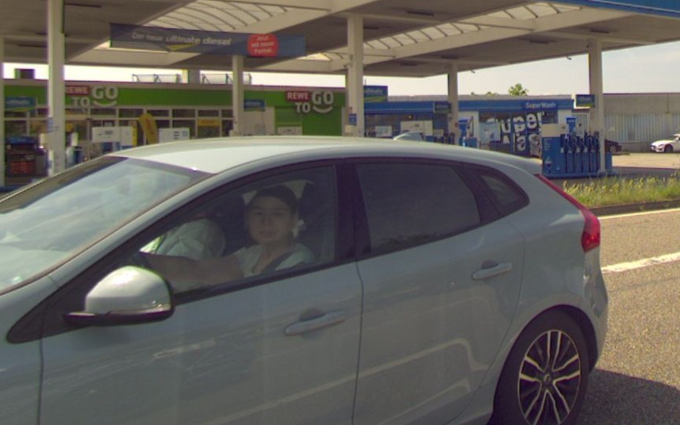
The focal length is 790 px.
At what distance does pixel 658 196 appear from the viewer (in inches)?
515

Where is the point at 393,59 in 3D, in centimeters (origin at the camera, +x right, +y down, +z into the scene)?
(244, -665, 3534)

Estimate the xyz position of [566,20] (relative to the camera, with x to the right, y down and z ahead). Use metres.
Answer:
(7.53, -6.08, 24.96)

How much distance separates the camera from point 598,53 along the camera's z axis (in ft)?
91.4

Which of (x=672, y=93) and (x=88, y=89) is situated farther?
(x=672, y=93)

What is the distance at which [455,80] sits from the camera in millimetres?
35534

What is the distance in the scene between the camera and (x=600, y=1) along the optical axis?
69.8 ft

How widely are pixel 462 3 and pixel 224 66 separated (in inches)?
684

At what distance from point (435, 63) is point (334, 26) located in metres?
13.0

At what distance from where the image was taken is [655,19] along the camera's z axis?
2447 cm

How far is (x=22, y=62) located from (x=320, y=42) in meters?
13.3

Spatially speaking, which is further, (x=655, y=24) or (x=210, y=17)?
(x=210, y=17)

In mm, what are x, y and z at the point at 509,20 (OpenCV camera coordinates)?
(5728, -6215, 25678)

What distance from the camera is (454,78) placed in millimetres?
35527

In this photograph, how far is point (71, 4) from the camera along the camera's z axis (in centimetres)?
2060

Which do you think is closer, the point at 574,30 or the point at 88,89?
the point at 574,30

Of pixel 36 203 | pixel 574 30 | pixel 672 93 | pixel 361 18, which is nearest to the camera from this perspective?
pixel 36 203

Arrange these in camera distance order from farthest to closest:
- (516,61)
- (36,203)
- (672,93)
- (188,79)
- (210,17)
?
(672,93)
(188,79)
(516,61)
(210,17)
(36,203)

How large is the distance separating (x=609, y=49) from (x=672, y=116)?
30.5 metres

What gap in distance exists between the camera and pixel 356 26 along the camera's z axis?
22722mm

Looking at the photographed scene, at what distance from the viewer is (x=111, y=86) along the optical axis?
34.8m

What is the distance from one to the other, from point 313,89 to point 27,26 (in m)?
17.0

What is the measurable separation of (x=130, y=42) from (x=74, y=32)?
6.61 m
